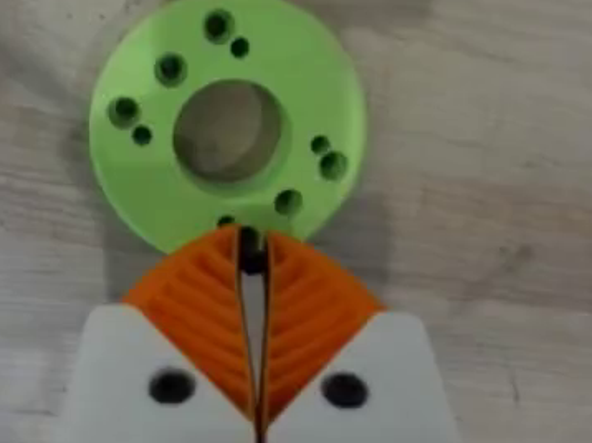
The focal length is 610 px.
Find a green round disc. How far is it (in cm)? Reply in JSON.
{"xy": [225, 35], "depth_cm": 19.5}
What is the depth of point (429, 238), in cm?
23.5
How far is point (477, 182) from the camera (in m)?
0.229
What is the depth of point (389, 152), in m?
0.220
